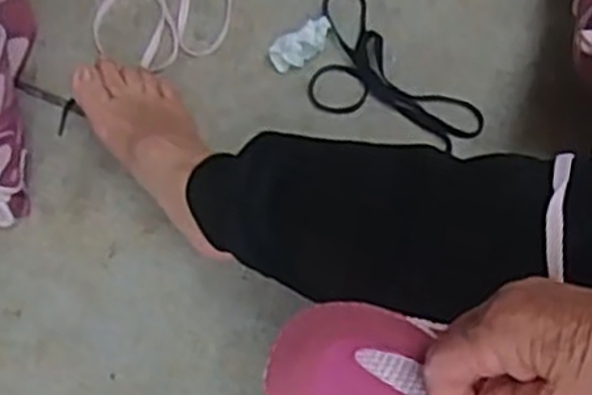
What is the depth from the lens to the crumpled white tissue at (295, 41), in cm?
81.9
